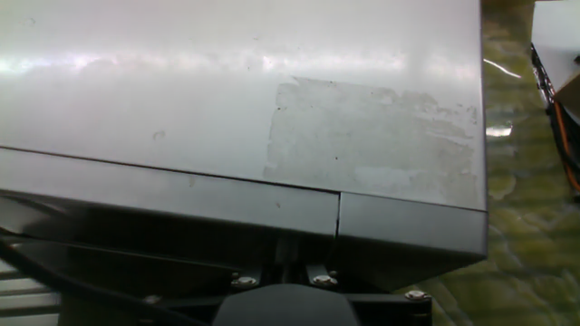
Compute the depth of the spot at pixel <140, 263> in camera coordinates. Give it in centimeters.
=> Maybe 47 cm.
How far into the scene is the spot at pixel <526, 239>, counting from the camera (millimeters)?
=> The spot at pixel <526, 239> sits about 482 mm away.
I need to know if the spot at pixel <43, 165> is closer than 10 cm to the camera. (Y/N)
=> N
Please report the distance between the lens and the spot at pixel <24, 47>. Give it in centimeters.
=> It's roughly 26 cm from the lens.
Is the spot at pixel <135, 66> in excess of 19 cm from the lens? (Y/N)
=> Y
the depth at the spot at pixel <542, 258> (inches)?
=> About 19 in.
